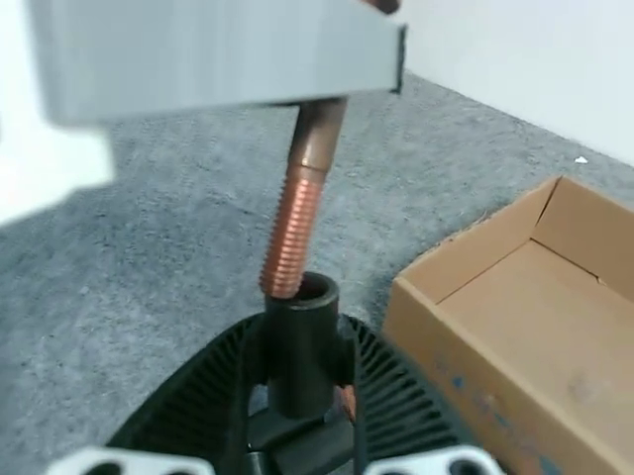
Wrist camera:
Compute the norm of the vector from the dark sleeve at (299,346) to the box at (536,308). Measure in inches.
Looks like 8 inches.
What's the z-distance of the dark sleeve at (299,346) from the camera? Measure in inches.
Close to 4 inches.
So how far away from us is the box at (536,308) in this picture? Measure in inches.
Roughly 10 inches from the viewpoint.
